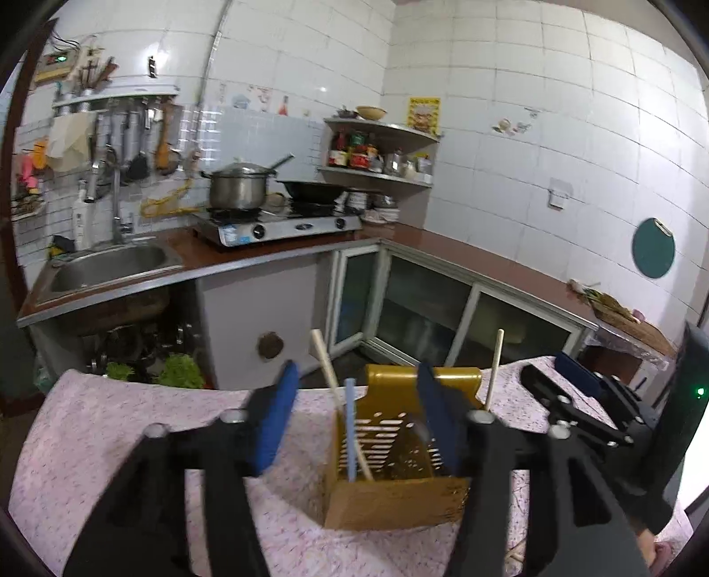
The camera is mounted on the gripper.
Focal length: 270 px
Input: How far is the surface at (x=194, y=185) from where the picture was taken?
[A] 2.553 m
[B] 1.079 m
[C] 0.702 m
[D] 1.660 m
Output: B
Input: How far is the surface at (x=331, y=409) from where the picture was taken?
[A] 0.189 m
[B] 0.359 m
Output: B
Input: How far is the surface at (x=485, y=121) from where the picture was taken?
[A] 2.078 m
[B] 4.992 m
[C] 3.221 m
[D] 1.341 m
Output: D
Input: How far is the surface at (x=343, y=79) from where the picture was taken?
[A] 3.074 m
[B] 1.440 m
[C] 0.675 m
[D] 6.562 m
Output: B
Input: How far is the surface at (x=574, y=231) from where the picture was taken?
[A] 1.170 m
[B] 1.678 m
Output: A
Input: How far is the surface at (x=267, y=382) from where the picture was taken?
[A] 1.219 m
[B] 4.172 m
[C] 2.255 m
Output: A
